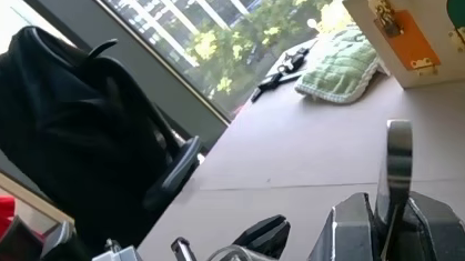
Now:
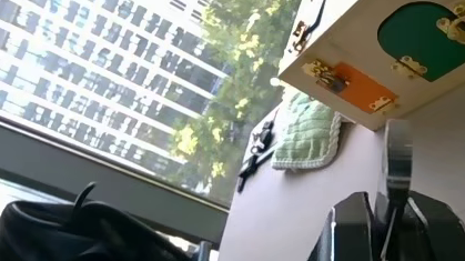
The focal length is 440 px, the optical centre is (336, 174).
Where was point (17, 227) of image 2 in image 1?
[30, 51]
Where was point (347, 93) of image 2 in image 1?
[397, 42]
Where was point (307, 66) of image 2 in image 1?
[374, 1]
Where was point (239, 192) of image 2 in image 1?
[252, 102]
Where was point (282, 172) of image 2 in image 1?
[302, 96]
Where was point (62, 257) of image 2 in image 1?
[63, 97]
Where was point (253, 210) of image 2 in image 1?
[261, 122]
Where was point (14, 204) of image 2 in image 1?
[34, 29]
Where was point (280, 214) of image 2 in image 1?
[284, 133]
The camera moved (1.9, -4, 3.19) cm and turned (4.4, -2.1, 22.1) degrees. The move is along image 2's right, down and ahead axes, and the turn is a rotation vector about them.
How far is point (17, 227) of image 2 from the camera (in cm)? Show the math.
Same point in image 1: (30, 51)
Lens distortion: too large to triangulate
Estimated depth ~ 83.7 cm
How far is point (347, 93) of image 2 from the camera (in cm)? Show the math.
Same point in image 1: (397, 42)
Lens distortion: small
Corrected for the turn = (397, 42) rotated by (-4.4, 2.1, -22.1) degrees = (365, 61)
Parallax in y = 61 - 93 = -32 px
Pixels from centre = 61 - 174 = -113 px
Depth = (focal length * move down - pixels from centre * move ahead) / parallax = (440 * (-4) - (-113) * 3.19) / (-32) = (-1760 - (-360.47)) / (-32) = -1399.53 / (-32) = 43.7 cm
